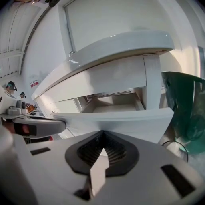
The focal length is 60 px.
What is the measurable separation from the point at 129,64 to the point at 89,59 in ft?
0.33

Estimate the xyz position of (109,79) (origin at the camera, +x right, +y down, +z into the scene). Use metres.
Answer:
(0.019, -0.069, 0.171)

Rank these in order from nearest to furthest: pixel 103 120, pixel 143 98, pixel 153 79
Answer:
pixel 103 120 → pixel 153 79 → pixel 143 98

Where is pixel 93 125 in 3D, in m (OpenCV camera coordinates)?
(-0.017, 0.044, 0.111)

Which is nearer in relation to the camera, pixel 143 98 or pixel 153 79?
pixel 153 79

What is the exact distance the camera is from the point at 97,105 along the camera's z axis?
0.36m

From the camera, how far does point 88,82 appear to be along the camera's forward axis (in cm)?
19.7

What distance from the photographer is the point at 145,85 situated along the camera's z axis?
0.14 m

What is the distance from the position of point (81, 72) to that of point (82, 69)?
2.6 centimetres

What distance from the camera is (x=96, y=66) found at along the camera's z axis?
0.16 meters

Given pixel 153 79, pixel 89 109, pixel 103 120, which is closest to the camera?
pixel 103 120

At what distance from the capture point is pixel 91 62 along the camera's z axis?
0.442 ft

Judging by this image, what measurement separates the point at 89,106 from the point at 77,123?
19.4 cm

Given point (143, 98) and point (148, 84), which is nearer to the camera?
point (148, 84)

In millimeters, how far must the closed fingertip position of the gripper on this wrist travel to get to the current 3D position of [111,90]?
124

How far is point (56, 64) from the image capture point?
0.69 m

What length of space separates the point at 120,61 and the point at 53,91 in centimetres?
35.5

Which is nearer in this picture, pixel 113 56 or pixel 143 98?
pixel 113 56

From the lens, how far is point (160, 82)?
12.4cm

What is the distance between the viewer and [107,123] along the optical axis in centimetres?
9.9

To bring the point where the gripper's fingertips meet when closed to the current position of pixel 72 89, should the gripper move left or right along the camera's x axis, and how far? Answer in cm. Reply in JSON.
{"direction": "left", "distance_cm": 12.4}

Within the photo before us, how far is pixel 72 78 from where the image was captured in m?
0.21

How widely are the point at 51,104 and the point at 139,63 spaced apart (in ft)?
1.69

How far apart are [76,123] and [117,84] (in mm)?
151

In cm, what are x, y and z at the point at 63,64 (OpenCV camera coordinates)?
(-12.0, -11.5, 15.3)

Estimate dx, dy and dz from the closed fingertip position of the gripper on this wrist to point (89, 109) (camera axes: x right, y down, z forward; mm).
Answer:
(-68, -15, 197)
